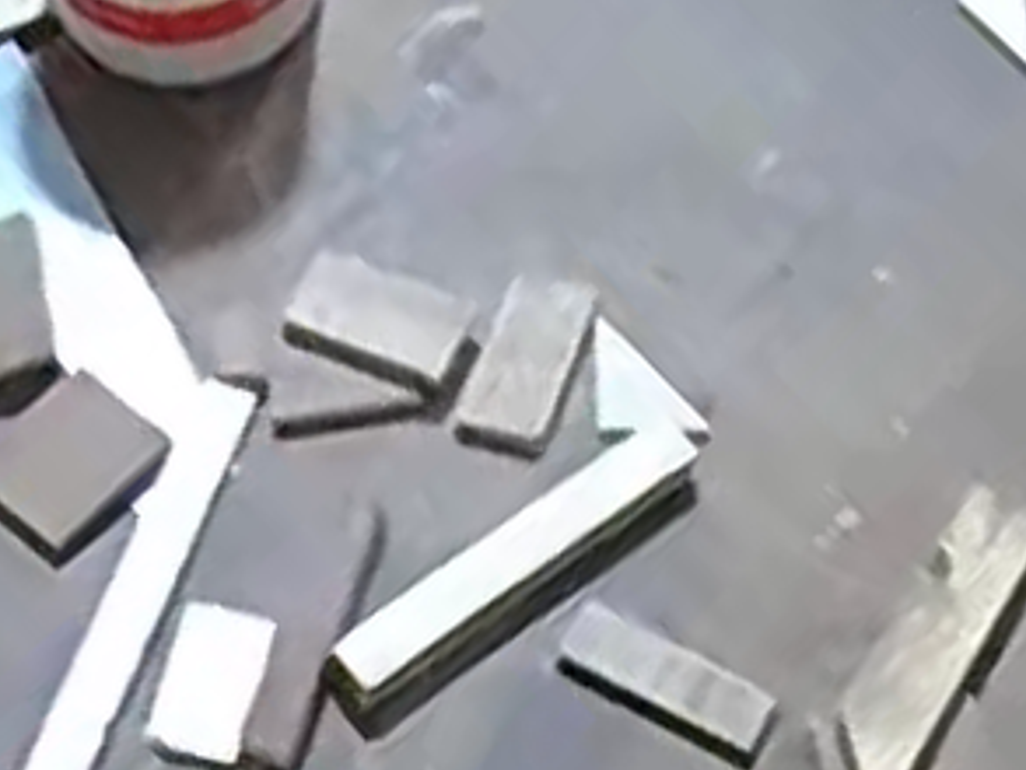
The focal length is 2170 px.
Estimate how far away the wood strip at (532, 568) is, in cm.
68.6
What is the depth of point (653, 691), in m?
0.677
